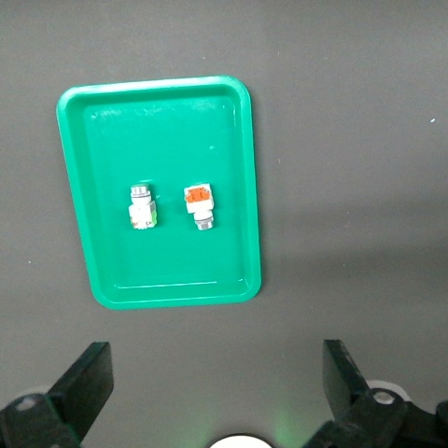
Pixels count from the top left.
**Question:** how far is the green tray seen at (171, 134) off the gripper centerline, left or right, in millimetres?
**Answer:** left 92

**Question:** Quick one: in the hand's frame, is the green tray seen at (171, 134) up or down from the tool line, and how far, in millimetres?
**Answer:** up 164

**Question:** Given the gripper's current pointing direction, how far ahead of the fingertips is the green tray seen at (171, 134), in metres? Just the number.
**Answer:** 0.371

